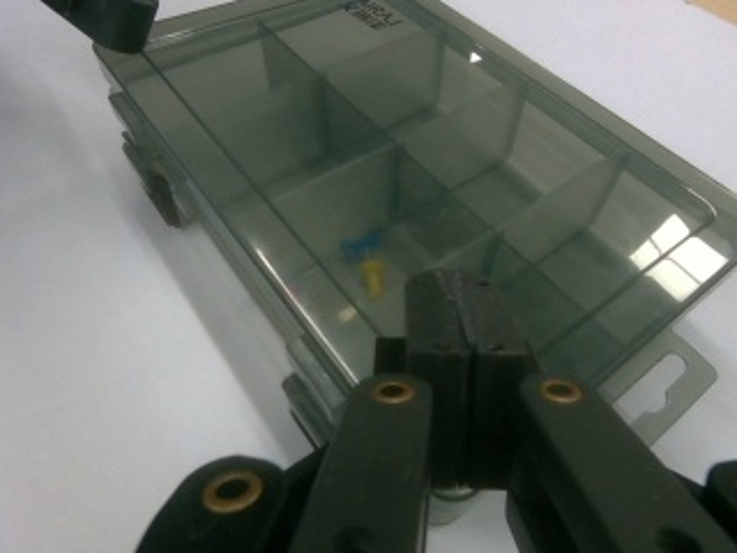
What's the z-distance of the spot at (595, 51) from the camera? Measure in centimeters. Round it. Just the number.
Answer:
27
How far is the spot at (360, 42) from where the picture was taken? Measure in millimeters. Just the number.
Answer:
244
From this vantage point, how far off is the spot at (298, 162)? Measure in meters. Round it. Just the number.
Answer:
0.21
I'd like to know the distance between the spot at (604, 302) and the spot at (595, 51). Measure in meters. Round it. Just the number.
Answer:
0.20
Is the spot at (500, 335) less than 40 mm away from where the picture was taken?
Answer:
No.
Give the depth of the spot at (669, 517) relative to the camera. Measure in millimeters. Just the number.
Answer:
46
